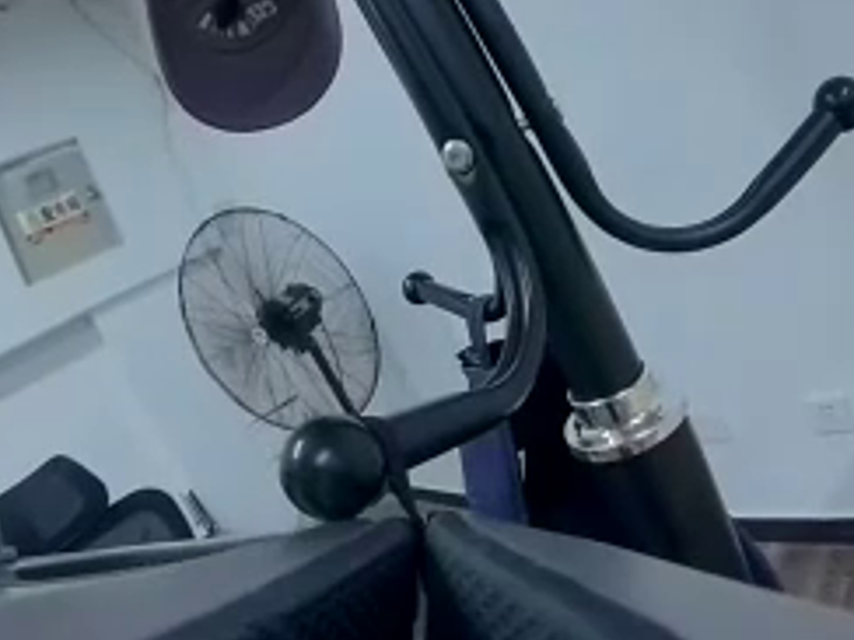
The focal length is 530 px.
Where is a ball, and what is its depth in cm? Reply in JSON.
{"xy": [327, 466], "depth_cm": 11.5}
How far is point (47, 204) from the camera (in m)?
2.14
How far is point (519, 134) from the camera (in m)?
0.19
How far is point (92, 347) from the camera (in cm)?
217.0
